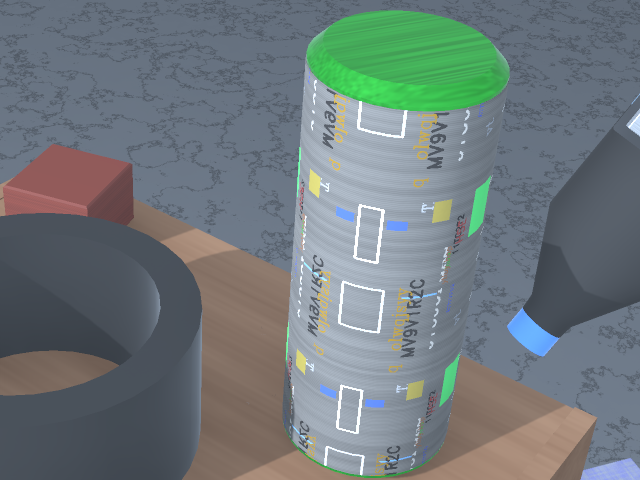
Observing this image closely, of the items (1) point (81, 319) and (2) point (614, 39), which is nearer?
(1) point (81, 319)

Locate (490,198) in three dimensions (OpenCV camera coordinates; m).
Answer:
(0.394, -0.096, 2.685)

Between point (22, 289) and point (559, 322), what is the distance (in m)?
0.423

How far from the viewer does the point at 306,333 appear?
1.094 ft

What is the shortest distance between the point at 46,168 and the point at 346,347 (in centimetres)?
17.2

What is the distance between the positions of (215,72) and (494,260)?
104.3cm

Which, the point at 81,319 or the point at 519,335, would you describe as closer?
the point at 81,319

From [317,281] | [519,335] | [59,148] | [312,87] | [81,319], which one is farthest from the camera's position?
[519,335]

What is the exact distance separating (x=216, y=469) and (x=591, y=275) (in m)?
0.390

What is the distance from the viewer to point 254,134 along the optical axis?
2.858 meters

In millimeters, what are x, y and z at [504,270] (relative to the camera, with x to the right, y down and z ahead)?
(389, 64, 2449)

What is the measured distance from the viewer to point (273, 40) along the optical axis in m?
3.317

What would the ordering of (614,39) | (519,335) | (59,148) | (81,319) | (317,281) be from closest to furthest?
(317,281) < (81,319) < (59,148) < (519,335) < (614,39)

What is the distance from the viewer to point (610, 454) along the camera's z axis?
2012 millimetres

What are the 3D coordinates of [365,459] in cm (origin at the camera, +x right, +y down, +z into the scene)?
(1.4, 6.5, 34.7)

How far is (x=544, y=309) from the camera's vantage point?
72.2 cm

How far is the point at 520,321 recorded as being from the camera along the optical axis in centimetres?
73.2

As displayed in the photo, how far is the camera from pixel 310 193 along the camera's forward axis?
31.0 cm

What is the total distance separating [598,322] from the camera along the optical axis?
2.322 metres

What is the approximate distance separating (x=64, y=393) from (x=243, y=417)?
81 millimetres

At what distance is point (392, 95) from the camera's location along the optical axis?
11.07 inches

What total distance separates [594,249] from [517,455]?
333mm
